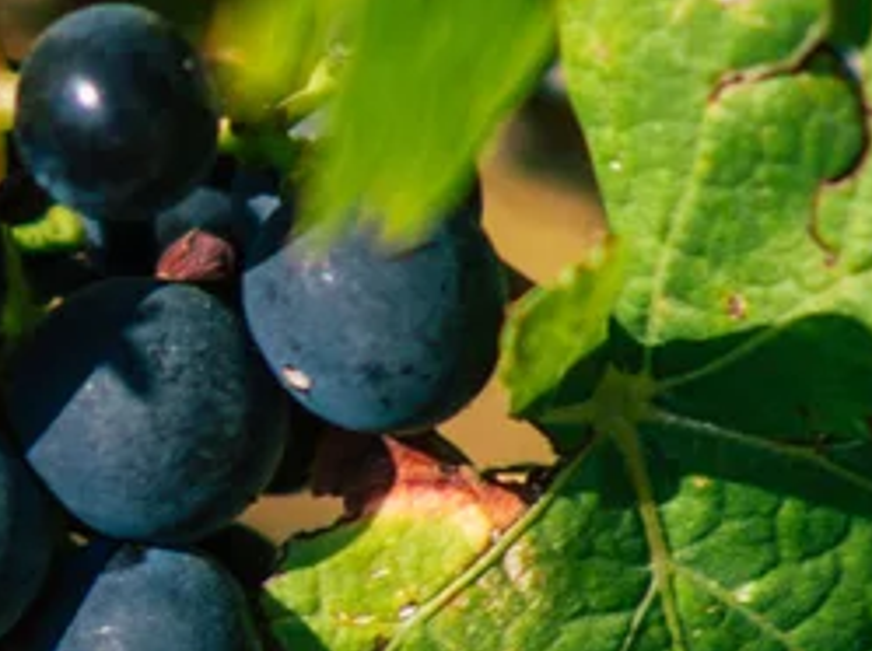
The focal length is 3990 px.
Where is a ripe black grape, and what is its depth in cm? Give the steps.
Pixel: (145, 411)
Opposite edges: (36, 330), (257, 491)
Span in the image = √((257 - 36)² + (491 - 330)²) = 273 px
Real span ≈ 1.6 cm
Distance = focal length · real span / span in the image = 3990 · 1.6 / 273 = 23.4 cm
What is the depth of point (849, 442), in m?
0.251
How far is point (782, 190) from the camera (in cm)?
24.7
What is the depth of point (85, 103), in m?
0.223
